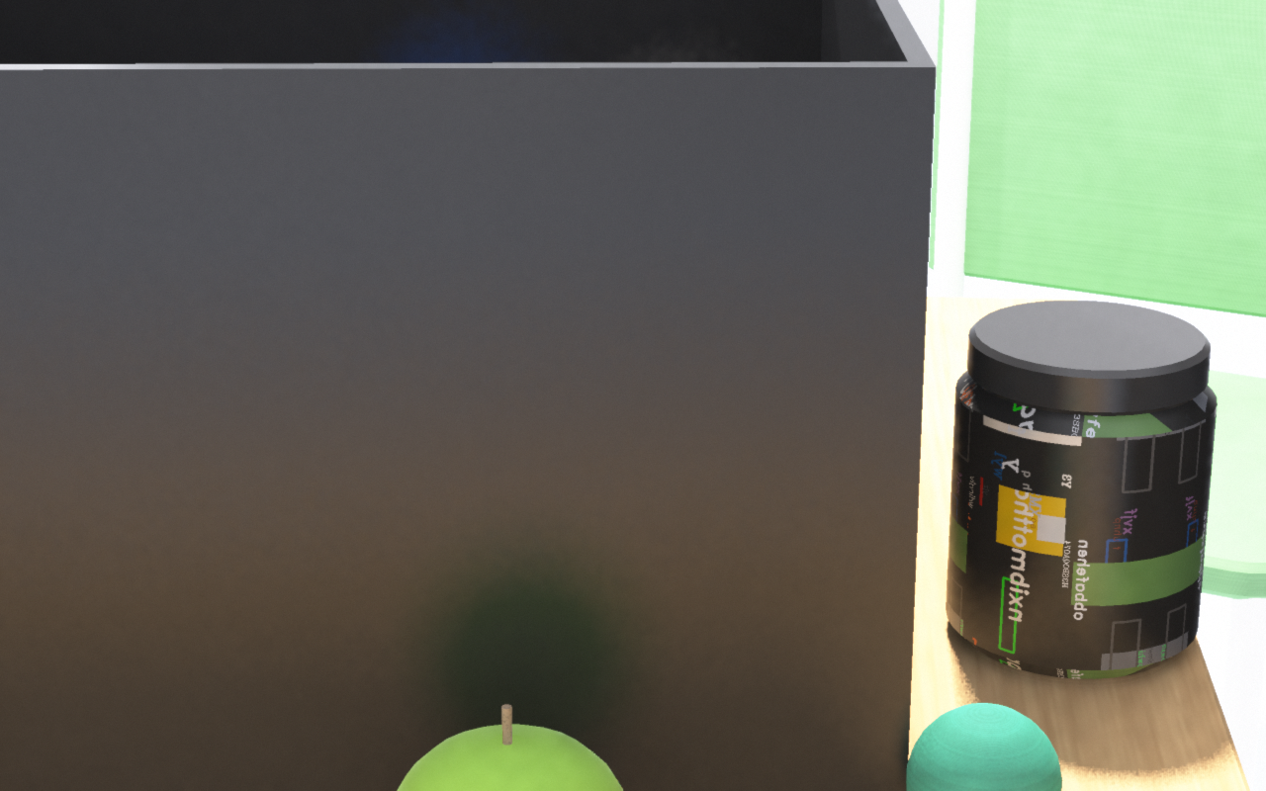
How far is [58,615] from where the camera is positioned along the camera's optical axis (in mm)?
651

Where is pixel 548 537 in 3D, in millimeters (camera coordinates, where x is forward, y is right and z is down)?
(643, -23, 38)

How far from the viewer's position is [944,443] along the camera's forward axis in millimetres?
967

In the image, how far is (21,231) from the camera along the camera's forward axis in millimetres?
615

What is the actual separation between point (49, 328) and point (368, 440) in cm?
8.8

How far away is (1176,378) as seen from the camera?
736mm

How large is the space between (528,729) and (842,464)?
0.360ft

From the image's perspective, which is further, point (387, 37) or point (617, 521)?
point (387, 37)

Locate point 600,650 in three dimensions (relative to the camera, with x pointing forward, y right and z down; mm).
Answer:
(655, -9, 70)

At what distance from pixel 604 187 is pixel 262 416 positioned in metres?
0.111

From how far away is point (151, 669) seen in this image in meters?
0.657

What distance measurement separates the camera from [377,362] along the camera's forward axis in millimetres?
627

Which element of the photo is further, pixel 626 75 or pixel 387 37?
pixel 387 37

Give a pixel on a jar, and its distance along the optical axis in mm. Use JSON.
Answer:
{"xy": [1080, 487], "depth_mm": 738}

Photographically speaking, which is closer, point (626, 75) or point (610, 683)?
point (626, 75)

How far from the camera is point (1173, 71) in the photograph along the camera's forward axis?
2.024 m

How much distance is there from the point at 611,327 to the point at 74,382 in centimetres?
14.3

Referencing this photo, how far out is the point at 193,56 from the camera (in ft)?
2.940
